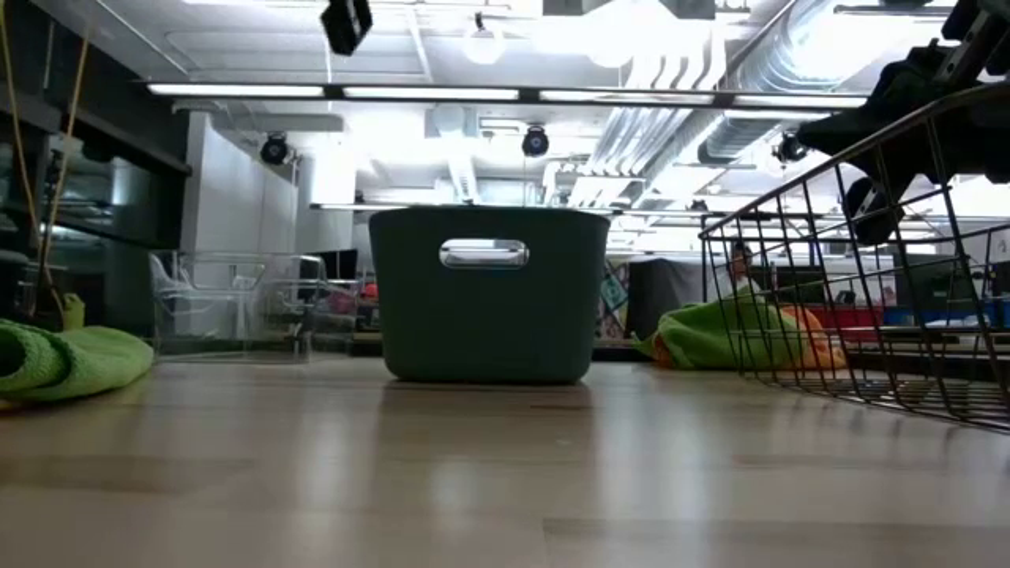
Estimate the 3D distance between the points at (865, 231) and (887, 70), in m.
0.130
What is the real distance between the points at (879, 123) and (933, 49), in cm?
9.2
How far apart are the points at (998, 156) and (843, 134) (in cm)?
10.2
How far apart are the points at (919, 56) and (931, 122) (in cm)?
9.7
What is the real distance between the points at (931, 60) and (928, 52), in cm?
0.7
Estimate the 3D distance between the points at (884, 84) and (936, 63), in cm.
3.9
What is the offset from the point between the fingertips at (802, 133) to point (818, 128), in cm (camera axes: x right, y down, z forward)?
0.7, -0.1, -0.7
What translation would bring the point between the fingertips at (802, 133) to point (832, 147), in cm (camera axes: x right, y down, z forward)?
1.8, 1.3, -0.7
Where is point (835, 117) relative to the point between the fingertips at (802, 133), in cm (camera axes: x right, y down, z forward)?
2.1, -1.0, -0.6
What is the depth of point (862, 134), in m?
0.363
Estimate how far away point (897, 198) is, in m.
0.402
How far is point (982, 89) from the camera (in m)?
0.374
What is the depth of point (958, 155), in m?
0.358
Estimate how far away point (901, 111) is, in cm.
36.8
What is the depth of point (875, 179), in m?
0.397
